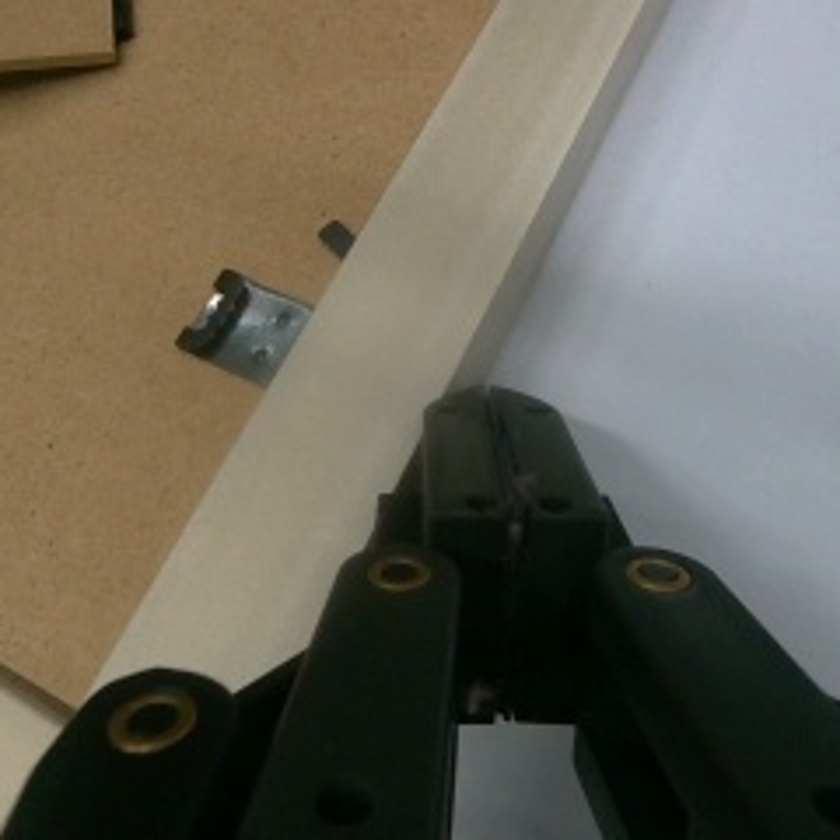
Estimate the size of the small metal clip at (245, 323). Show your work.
True size: about 1.3 cm
Edges: (222, 369), (265, 285)
Size in the image = sqrt((265 - 222)^2 + (369 - 285)^2) = 94 px
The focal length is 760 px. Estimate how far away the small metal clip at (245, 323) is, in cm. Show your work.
Distance from the camera = focal length * true size / size in the image = 760 * 1.3 / 94 = 10.5 cm
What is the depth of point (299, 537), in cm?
9.0
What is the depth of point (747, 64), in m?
0.141
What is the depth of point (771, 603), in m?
0.104
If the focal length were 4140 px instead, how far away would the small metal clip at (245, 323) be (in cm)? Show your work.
Distance from the camera = focal length * true size / size in the image = 4140 * 1.3 / 94 = 57.3 cm
